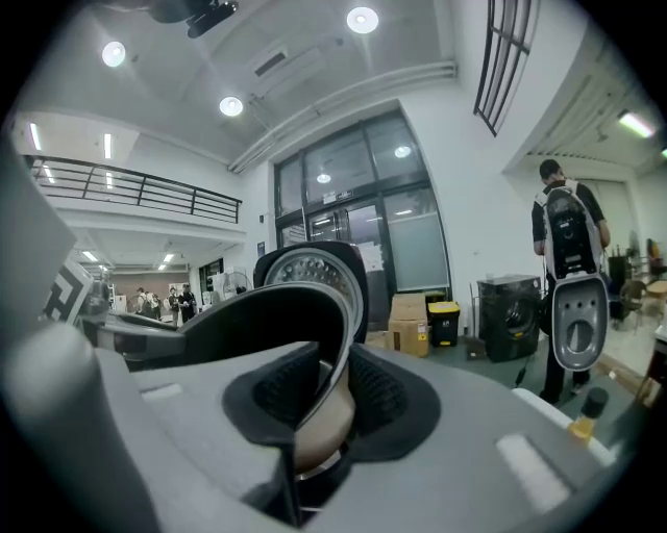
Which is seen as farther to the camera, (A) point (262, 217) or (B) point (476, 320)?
(A) point (262, 217)

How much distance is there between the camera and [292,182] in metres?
3.614

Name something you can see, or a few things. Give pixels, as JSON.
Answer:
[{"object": "pot wall", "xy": [282, 311]}]

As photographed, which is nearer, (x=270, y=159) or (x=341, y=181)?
(x=341, y=181)

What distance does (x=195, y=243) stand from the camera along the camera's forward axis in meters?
3.275

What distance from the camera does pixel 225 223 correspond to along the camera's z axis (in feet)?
11.025

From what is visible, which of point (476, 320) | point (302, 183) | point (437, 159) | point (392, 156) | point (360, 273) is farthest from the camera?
point (302, 183)

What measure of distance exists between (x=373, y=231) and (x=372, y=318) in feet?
5.125

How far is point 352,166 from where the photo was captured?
9.510 ft

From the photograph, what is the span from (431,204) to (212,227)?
4567 mm

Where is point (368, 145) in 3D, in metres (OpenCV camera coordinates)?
(0.686, -2.515, 2.741)

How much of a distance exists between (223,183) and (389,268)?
15.761ft

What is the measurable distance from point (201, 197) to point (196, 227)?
0.938m

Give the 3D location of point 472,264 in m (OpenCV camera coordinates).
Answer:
(1.932, -0.022, 1.795)

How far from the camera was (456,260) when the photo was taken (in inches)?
74.97

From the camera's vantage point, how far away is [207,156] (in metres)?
3.063

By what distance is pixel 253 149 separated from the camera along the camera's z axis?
3286mm

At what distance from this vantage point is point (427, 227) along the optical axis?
7.657 feet
